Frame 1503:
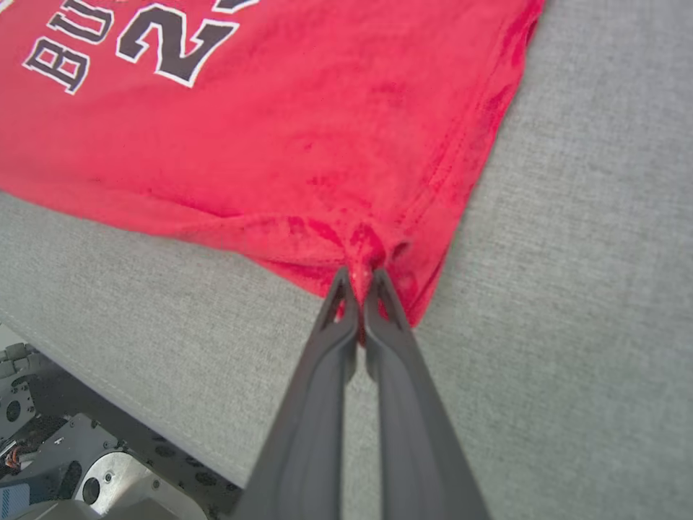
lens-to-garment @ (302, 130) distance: 159 mm
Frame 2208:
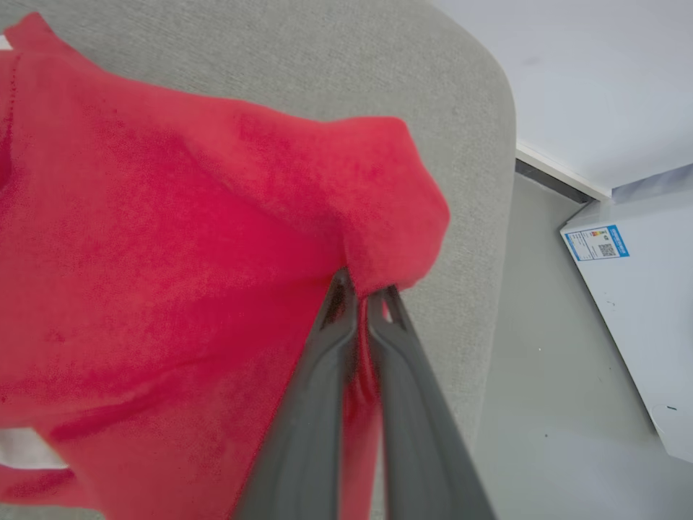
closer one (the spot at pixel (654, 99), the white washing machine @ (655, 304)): the spot at pixel (654, 99)
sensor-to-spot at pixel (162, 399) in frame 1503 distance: 176 mm
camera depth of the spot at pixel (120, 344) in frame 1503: 187 mm
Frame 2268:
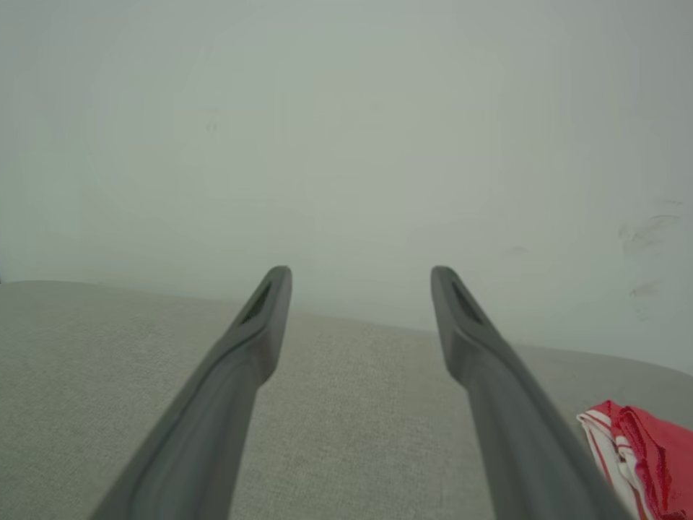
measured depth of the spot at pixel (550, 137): 519 mm
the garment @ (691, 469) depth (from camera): 222 mm
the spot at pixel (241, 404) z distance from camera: 72 mm
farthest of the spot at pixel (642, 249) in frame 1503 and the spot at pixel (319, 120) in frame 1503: the spot at pixel (319, 120) in frame 1503
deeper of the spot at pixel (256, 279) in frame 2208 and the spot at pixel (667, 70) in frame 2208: the spot at pixel (667, 70) in frame 2208
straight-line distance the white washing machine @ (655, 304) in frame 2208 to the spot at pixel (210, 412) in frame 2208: 1032 mm
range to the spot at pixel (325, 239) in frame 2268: 666 mm
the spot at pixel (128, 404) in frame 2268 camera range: 323 mm
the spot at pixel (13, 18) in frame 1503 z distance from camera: 245 mm
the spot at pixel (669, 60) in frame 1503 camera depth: 130 mm
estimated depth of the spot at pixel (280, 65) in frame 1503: 168 mm
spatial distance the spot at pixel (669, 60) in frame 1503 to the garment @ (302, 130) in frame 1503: 154 mm
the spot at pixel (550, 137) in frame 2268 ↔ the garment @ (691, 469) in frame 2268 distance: 451 mm
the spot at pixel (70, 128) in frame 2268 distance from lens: 729 mm
